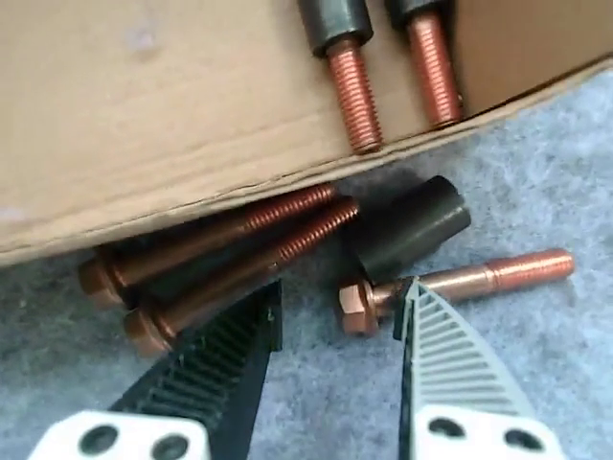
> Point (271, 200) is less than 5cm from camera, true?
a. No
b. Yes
a
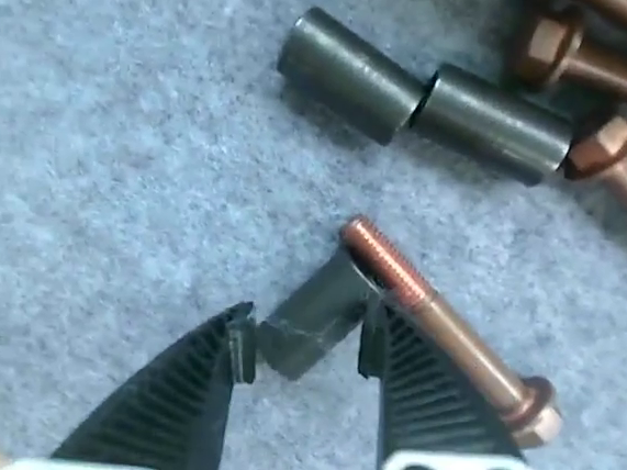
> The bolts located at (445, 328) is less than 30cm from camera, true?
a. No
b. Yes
b
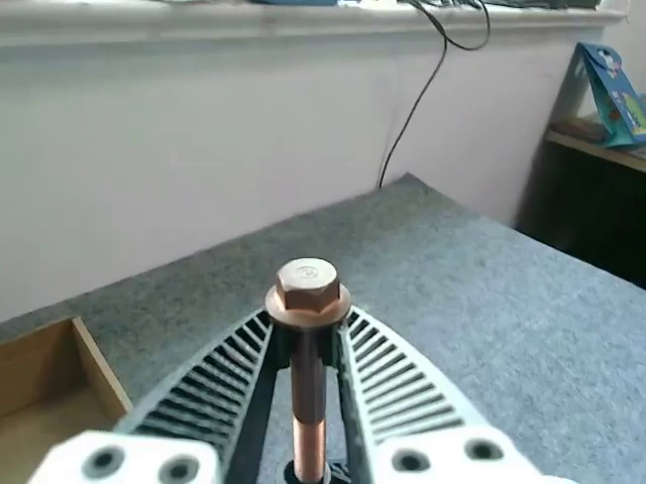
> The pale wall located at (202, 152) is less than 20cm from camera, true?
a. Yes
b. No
b
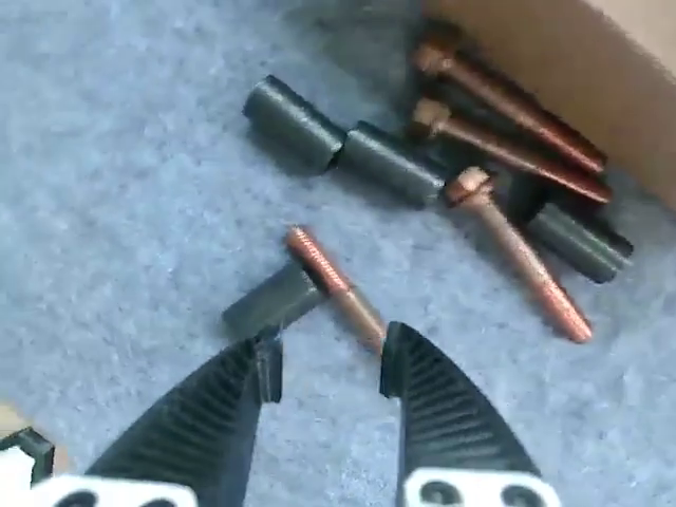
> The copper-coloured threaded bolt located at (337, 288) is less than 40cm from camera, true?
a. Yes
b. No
a
